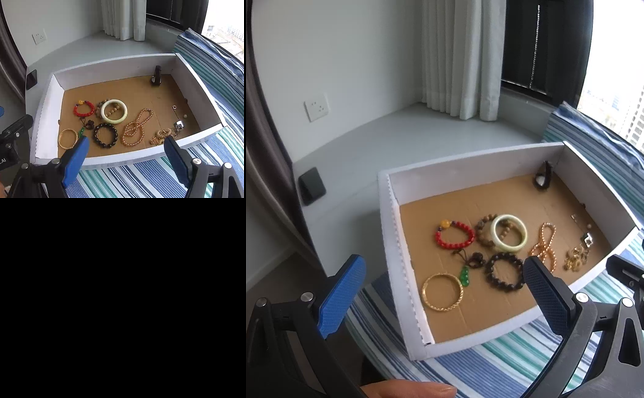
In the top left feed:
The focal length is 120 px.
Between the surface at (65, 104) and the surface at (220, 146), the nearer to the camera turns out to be the surface at (220, 146).
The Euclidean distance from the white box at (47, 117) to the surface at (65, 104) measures 11.5 cm.
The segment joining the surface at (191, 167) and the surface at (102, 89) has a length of 38.8 cm.
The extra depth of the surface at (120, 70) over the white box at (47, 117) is 13.0 cm.
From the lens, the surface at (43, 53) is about 67.1 cm away.
